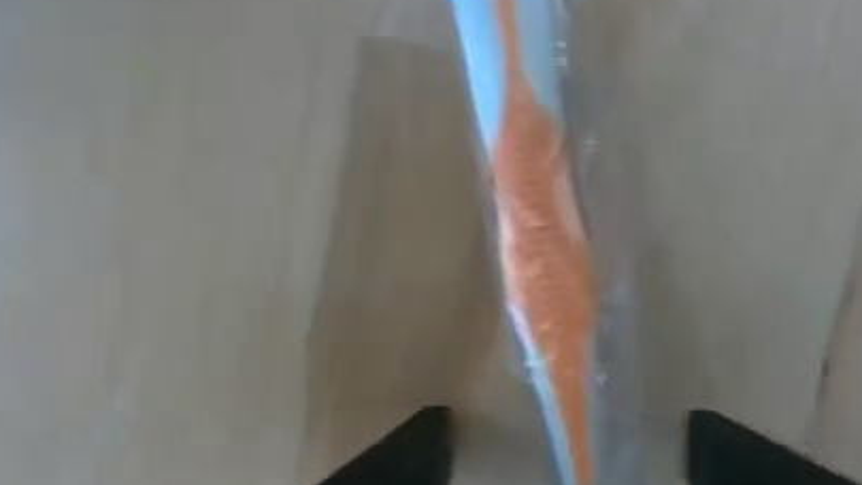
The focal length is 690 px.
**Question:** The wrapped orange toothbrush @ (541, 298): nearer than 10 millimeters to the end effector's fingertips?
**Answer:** No

